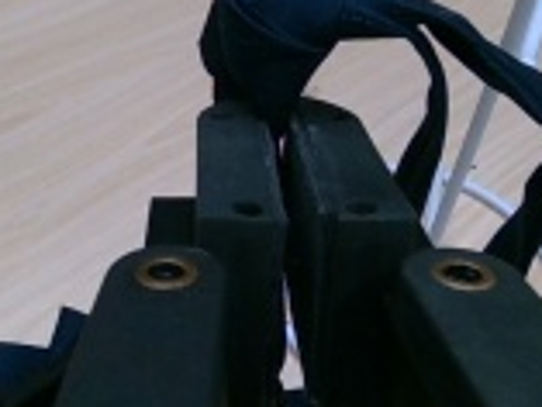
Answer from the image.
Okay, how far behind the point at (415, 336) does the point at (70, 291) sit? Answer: ~10.2 inches.
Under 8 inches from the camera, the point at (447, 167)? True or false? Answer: False.
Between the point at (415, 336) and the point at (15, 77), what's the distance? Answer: ~15.2 inches.
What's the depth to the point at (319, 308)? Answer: ~3.4 inches.
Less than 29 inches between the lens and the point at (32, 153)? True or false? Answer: True.
